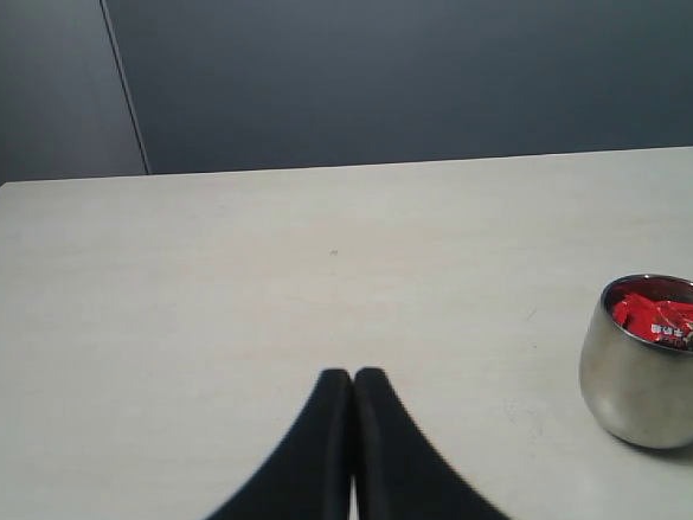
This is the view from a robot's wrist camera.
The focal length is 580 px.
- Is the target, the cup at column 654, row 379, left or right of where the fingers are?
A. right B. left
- A.
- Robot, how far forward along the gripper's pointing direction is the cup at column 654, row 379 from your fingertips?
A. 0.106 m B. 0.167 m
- B.
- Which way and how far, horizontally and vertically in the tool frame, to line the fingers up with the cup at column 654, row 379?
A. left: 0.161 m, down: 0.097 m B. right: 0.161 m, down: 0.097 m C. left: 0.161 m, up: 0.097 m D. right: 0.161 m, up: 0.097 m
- B.
